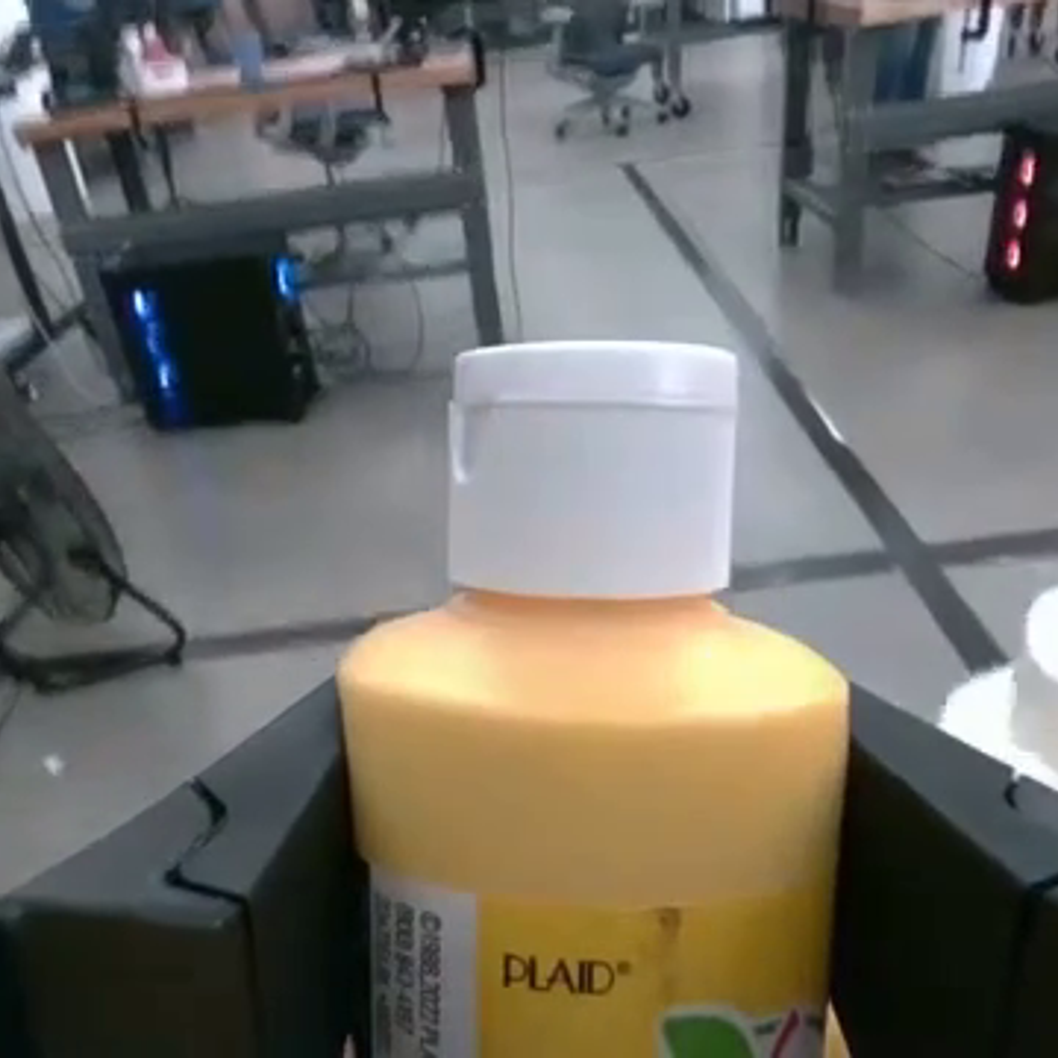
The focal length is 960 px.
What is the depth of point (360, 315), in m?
3.185
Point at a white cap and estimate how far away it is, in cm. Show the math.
Pixel: (598, 465)
Opposite edges: (451, 470), (733, 470)
Span in the image = 733 - 451 = 282 px
True span ≈ 2.5 cm
Depth = focal length × true span / span in the image = 960 × 2.5 / 282 = 8.5 cm
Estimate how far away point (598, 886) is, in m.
0.072
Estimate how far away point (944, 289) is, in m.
3.000
